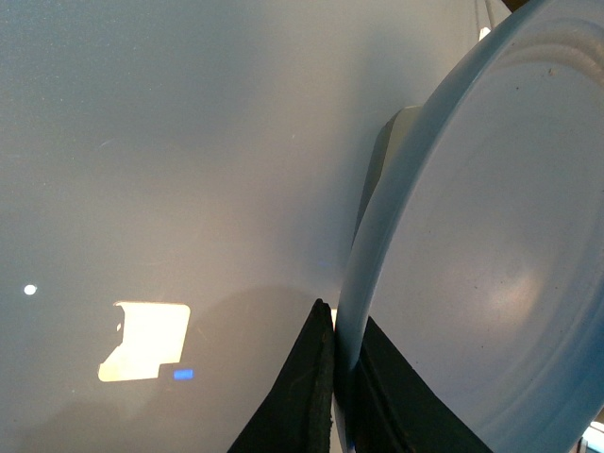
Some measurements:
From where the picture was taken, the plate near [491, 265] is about 0.143 metres away.
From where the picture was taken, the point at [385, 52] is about 0.436 metres away.
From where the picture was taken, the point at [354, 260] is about 0.086 metres away.
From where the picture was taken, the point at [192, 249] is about 0.324 metres away.
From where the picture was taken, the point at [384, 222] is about 0.080 metres away.
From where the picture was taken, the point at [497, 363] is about 0.171 metres away.
